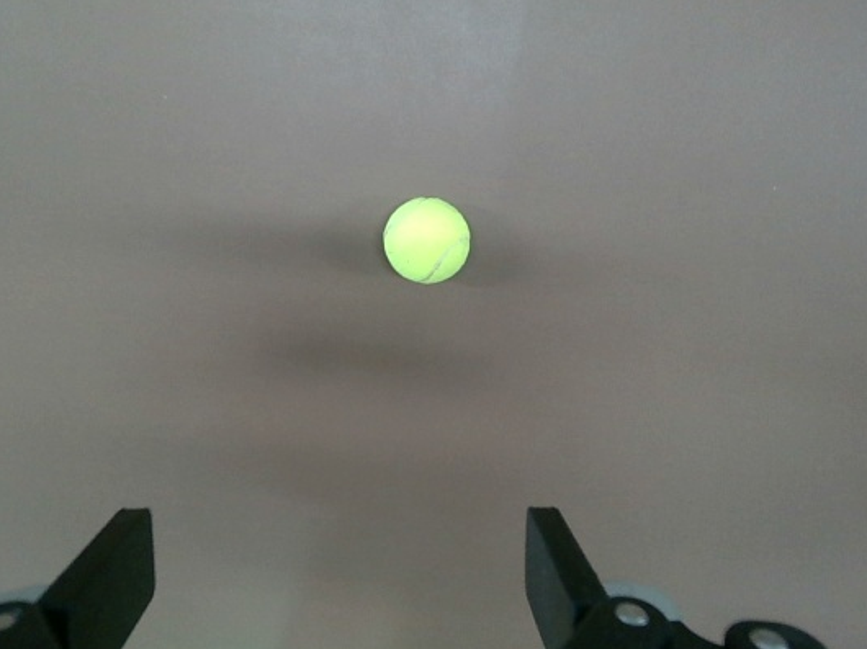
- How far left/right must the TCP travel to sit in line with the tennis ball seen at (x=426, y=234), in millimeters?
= right 43
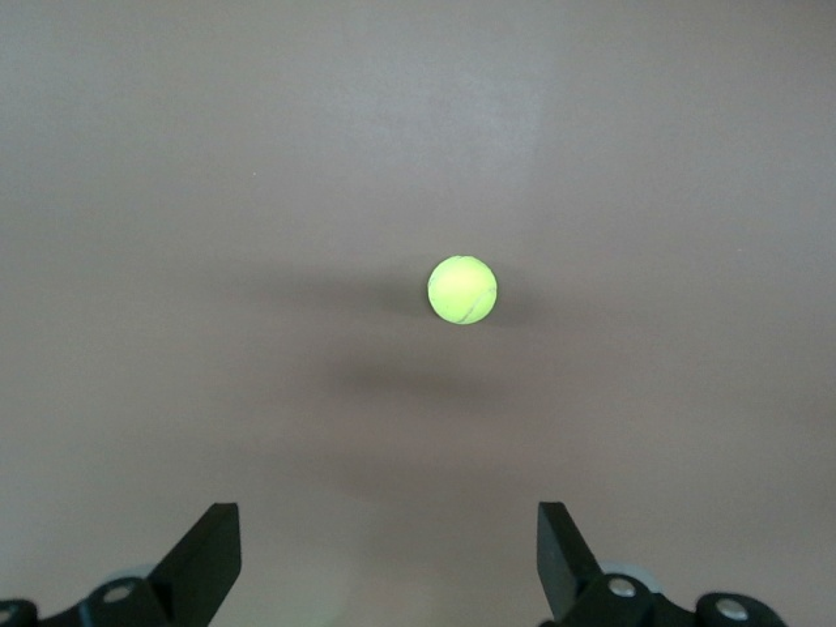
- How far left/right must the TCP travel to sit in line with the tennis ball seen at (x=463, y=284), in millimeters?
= right 48
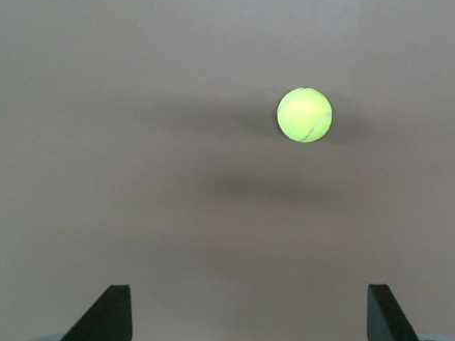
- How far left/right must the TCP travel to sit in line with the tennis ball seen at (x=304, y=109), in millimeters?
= right 43
